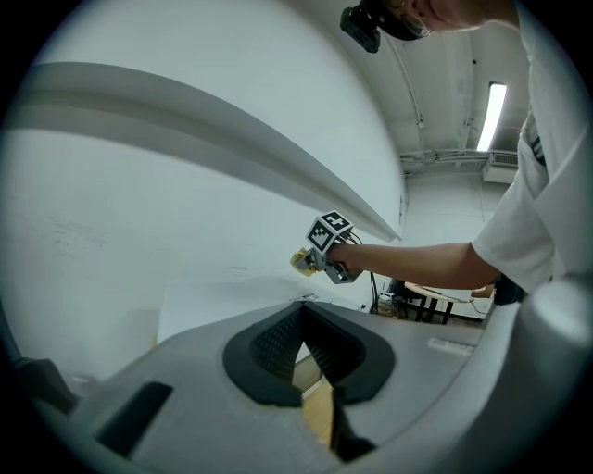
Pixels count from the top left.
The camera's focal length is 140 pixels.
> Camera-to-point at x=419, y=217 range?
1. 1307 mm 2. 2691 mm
2
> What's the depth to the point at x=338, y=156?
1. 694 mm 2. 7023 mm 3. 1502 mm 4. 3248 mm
1
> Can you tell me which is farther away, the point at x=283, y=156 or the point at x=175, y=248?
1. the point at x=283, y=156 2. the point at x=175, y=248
1
